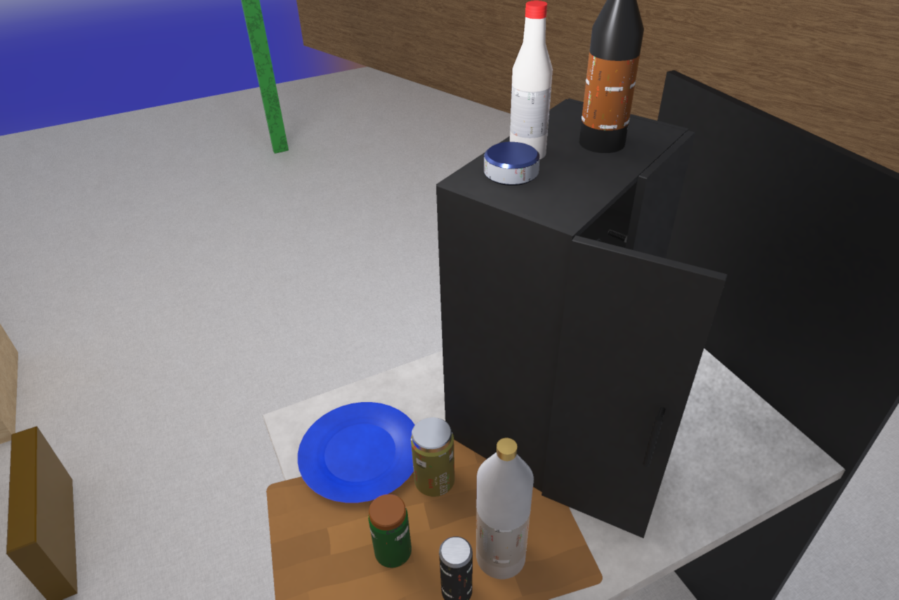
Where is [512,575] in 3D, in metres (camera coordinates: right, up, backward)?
(0.109, -0.476, -1.116)

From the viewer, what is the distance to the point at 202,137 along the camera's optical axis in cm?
441.6

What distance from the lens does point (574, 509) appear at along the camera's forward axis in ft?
3.991

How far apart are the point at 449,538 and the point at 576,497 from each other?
283mm

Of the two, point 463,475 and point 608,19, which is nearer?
point 608,19

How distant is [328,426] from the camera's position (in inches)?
54.05

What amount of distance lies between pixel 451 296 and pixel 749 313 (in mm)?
698

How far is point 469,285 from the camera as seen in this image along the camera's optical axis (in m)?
1.059

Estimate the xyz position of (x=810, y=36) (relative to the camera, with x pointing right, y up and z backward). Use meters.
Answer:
(1.740, 1.269, -3.111)

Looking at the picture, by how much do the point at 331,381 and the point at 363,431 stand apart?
1292mm

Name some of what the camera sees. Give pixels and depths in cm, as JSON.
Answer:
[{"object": "bottle", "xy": [532, 83], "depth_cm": 95.9}, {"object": "plate", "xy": [357, 452], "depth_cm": 132.8}]

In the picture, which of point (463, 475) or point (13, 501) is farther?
point (13, 501)

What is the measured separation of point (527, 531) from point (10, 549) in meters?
1.522

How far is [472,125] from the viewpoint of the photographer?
4.472 m

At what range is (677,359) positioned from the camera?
2.943ft

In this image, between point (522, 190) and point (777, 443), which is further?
point (777, 443)

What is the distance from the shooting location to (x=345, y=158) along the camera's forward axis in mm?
4131

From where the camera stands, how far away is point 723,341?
58.23 inches
